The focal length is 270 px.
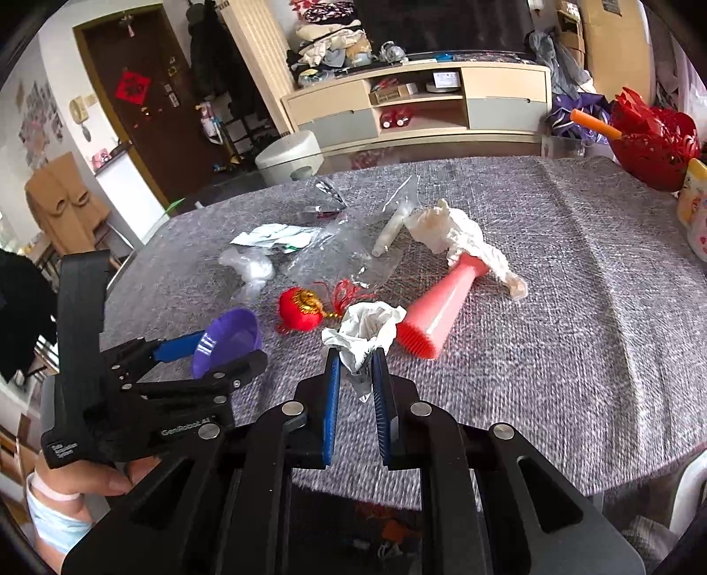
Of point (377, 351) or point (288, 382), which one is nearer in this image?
point (377, 351)

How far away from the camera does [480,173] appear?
0.986 ft

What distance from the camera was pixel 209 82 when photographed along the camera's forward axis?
1.327 metres

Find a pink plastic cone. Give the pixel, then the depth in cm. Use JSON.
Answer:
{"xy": [435, 312], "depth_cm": 16.3}

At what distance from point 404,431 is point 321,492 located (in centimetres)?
11.2

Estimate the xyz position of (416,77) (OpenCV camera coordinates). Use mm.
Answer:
(351, -1185, 1135)

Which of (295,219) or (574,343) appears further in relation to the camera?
(295,219)

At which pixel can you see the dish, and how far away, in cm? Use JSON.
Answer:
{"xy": [229, 338], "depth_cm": 21.9}

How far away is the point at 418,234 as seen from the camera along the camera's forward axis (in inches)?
9.30

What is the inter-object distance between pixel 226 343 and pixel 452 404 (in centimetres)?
18.6

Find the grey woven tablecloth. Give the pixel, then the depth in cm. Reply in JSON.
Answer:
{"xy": [574, 287], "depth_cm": 16.9}

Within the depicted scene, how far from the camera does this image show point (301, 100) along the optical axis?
1.246m

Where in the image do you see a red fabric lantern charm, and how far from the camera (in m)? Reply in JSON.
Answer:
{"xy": [303, 308], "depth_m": 0.202}

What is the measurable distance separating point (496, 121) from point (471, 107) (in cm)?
15.3

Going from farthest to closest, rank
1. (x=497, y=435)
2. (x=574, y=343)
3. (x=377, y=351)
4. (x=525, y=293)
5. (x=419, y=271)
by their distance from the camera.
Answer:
(x=419, y=271) → (x=525, y=293) → (x=574, y=343) → (x=377, y=351) → (x=497, y=435)

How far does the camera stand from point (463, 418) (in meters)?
0.143

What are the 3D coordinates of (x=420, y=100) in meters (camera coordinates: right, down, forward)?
(0.359, -1.009, 1.154)

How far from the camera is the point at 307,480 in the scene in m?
0.141

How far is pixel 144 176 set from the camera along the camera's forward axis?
1317 millimetres

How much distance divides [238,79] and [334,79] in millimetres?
830

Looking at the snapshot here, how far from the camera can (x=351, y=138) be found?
1388 mm
